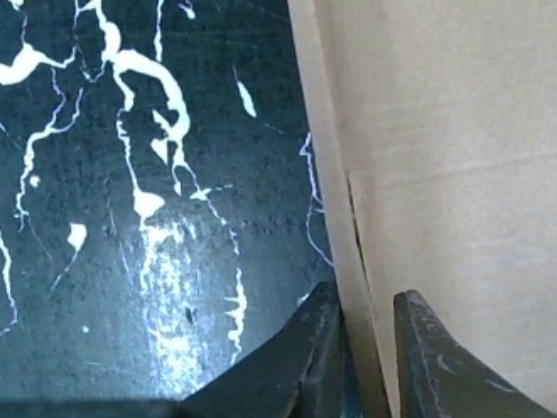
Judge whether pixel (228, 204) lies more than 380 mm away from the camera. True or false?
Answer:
false
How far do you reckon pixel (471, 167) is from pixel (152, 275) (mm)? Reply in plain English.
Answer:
roughly 93 mm
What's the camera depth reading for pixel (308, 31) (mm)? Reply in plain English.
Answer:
The depth is 149 mm.
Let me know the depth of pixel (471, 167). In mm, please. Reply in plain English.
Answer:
Depth: 177 mm.
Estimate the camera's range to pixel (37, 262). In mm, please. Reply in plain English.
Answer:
191 mm, roughly.
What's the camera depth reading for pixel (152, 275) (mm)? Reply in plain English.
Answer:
Looks like 188 mm.
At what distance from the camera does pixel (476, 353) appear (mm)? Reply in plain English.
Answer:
It's roughly 181 mm from the lens.
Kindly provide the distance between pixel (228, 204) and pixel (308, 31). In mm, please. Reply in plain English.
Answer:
My estimate is 56 mm.
